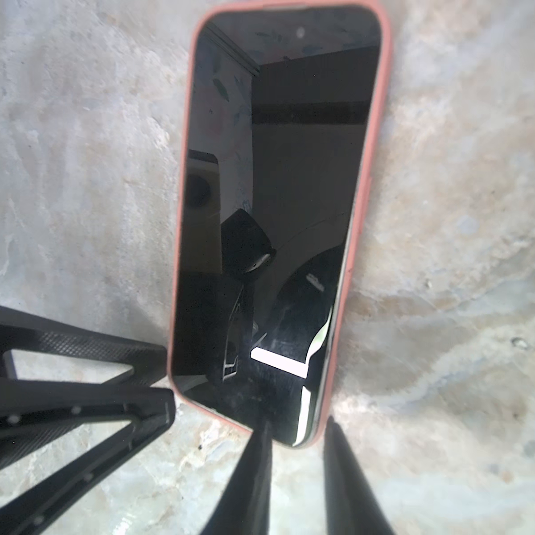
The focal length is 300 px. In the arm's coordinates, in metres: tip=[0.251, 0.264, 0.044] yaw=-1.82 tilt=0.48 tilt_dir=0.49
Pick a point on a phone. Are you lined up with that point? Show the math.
Phone: pixel (288, 73)
Going straight down, the gripper lands at: (316, 394)
Gap right in the image: about -0.010 m
Gap up in the image: about 0.114 m
Image right, in the arm's axes = (cos(yaw), sin(yaw)) = (cos(-1.82), sin(-1.82)) = (-0.247, -0.969)
Image up, in the arm's axes = (-sin(yaw), cos(yaw)) = (0.969, -0.247)
Move = gap right * image right + gap up * image up = -0.010 * (-0.247, -0.969) + 0.114 * (0.969, -0.247) = (0.113, -0.018) m
New position = tip + move = (0.251, 0.264) + (0.113, -0.018) = (0.364, 0.246) m
Distance to move = sqrt(0.113^2 + (-0.018)^2) = 0.114 m
Lined up (within 0.02 m)? 0.114 >= 0.02, so no
